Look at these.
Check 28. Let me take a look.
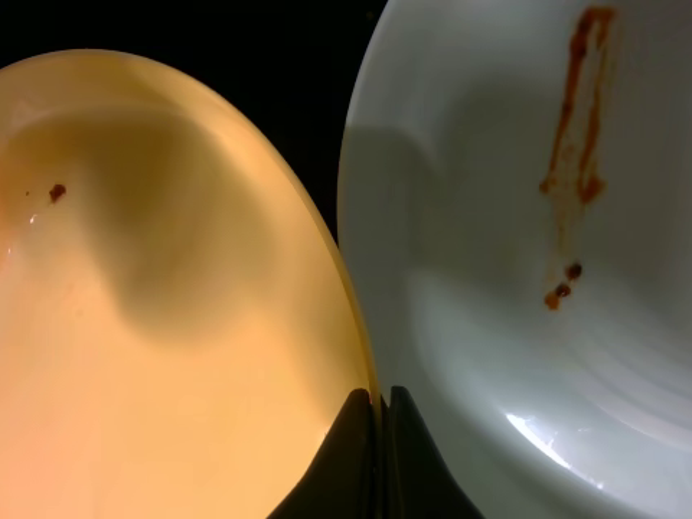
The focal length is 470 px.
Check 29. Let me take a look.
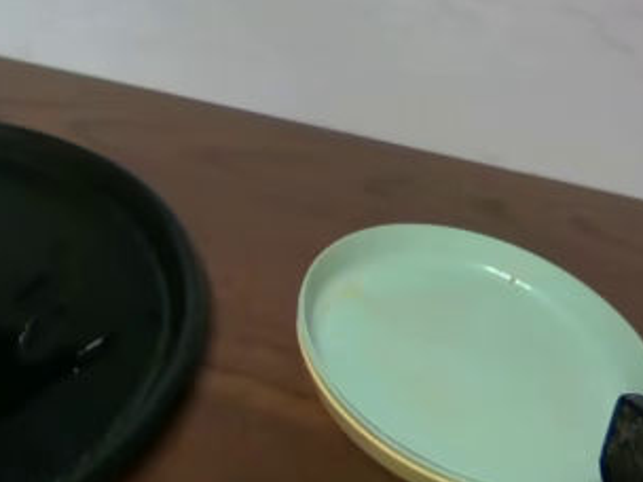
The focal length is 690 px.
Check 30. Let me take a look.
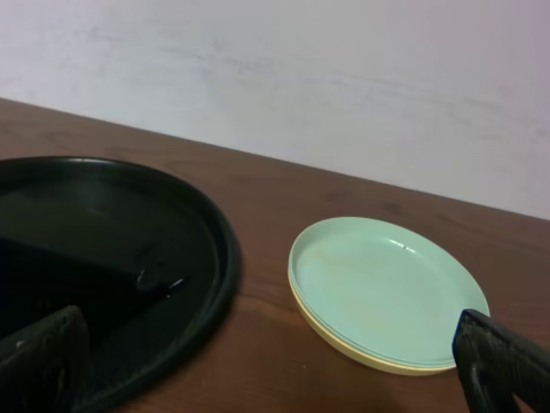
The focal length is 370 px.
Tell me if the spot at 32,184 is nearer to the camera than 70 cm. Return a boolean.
True

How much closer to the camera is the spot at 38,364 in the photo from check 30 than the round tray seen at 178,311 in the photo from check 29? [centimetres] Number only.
28.2

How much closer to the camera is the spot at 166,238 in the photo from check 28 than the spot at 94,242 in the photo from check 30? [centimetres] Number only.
22.9

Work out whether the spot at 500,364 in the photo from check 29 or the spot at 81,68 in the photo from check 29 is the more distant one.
spot at 81,68 in the photo from check 29

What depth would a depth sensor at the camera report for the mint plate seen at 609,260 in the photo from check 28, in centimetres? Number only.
10.5

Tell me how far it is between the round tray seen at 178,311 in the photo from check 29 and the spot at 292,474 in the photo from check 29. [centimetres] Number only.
10.3

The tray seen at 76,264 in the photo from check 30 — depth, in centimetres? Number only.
33.5

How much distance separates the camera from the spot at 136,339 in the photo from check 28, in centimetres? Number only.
14.2

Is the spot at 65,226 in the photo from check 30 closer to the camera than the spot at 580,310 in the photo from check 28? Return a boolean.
False

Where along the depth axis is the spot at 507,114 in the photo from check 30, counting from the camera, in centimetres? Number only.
53.7

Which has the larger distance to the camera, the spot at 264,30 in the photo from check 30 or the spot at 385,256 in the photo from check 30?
spot at 264,30 in the photo from check 30

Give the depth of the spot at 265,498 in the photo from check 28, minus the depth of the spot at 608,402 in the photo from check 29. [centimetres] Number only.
-24.4

